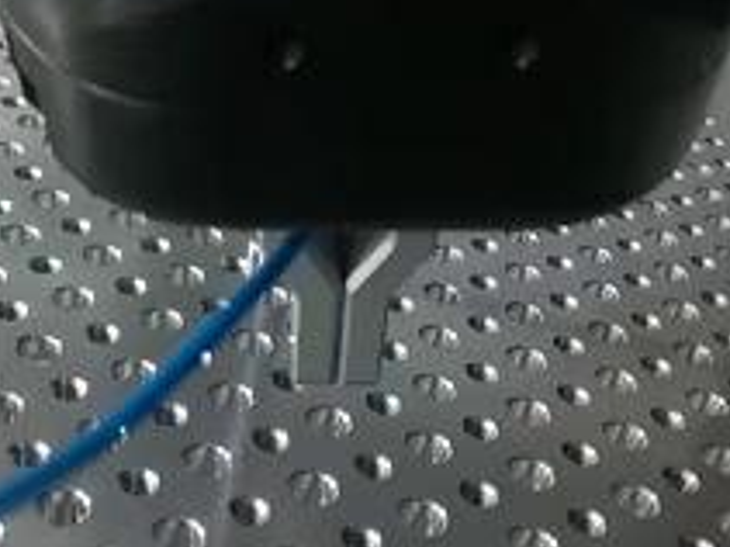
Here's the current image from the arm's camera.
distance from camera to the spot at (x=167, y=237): 25.2 cm
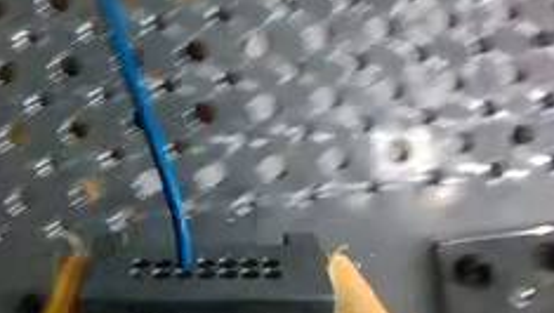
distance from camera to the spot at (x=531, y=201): 23.9 cm
